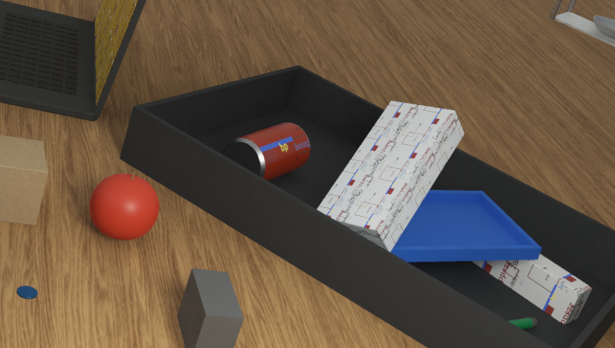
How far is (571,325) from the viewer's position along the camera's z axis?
1.299 metres

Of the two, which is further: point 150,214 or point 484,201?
point 484,201

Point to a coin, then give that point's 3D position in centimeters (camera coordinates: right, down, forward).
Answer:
(27, 292), at (-27.1, 11.5, 100.9)

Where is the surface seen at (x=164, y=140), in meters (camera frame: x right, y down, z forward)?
(-0.175, -0.041, 1.279)

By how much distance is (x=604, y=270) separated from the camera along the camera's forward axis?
4.717ft

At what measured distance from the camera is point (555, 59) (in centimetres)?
247.8

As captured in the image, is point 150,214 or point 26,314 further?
point 150,214

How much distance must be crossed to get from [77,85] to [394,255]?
555 millimetres

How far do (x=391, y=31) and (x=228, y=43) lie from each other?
51.8cm

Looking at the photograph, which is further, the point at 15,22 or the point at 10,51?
the point at 15,22

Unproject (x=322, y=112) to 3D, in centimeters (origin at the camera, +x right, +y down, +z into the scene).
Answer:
(2.3, -9.5, 161.4)

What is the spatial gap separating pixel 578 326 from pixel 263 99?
568 mm

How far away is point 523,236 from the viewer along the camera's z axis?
132.2cm

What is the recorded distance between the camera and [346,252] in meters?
1.180

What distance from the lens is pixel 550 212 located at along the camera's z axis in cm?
146.0

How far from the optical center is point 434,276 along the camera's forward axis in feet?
4.265

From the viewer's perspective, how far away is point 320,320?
1133 mm

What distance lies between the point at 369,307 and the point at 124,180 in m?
0.309

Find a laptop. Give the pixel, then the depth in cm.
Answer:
[63,56], 152.5 cm
